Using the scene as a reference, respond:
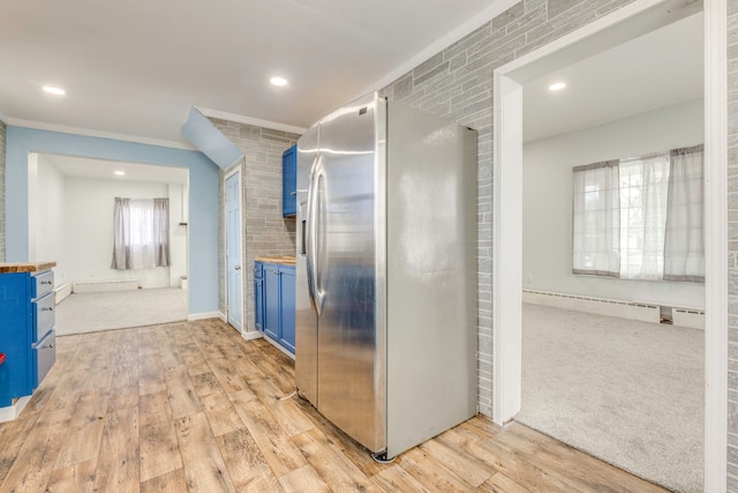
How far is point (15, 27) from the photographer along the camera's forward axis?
7.09 feet

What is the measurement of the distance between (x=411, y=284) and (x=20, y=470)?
211 cm

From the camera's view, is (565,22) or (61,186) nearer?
(565,22)

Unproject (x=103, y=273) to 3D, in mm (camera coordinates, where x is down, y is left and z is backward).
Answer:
(607, 6082, -7465)

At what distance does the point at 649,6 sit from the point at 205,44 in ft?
8.56

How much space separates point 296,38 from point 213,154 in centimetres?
251

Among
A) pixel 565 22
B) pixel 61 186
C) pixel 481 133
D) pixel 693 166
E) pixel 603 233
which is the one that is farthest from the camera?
pixel 61 186

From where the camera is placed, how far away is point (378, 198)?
5.24 ft

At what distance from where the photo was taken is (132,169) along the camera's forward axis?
6332 mm

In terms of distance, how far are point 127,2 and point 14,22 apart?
872mm

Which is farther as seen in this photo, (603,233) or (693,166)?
(603,233)

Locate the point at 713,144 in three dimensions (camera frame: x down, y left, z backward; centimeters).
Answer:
(-38, -130, -123)

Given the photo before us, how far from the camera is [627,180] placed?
14.3 ft

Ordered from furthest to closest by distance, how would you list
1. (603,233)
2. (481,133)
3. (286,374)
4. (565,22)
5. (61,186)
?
(61,186)
(603,233)
(286,374)
(481,133)
(565,22)

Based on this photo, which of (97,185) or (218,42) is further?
(97,185)

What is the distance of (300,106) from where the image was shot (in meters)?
3.53

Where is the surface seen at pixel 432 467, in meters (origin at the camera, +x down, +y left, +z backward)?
(1.07, -0.31, -1.59)

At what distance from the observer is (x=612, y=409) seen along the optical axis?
6.89 feet

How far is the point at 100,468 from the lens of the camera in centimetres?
160

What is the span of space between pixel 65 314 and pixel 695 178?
876 cm

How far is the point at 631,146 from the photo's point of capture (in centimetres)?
434

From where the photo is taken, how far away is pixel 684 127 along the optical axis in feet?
12.8

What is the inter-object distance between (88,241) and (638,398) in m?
9.68
